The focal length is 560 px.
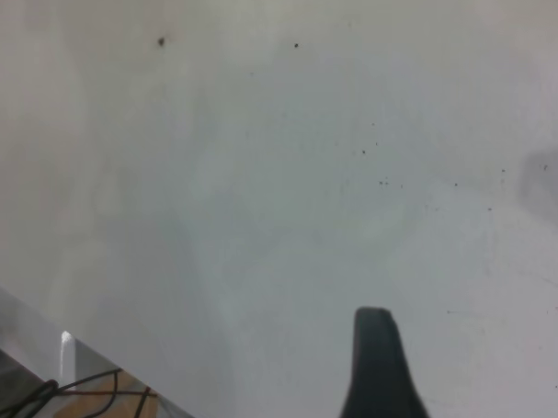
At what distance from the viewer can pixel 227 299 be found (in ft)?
1.092

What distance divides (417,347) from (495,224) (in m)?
0.074

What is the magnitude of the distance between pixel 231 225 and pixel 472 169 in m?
0.136

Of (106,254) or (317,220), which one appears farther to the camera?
(106,254)

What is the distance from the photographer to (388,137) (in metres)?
0.251

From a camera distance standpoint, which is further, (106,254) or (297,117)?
(106,254)

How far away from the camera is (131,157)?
1.127 ft

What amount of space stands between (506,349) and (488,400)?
0.029m

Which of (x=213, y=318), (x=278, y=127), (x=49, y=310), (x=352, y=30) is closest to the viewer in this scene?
(x=352, y=30)

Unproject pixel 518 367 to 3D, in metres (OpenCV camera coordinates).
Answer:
(0.105, 0.069, 0.248)

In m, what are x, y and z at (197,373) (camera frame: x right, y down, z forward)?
(-0.053, 0.108, 0.366)

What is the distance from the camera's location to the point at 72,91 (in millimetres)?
356

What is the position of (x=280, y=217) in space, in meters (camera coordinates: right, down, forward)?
(0.001, 0.004, 0.295)

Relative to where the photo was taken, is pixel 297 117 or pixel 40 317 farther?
pixel 40 317

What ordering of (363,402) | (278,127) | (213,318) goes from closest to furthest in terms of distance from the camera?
(363,402), (278,127), (213,318)

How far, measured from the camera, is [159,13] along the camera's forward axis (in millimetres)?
301

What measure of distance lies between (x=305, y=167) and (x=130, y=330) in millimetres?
195

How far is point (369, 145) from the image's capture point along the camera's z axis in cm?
25.7

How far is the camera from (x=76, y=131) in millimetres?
364

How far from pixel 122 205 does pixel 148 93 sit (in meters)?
0.080

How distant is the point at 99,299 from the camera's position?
402mm

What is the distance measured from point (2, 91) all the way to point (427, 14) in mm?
304

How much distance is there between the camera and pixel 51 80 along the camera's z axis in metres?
0.364
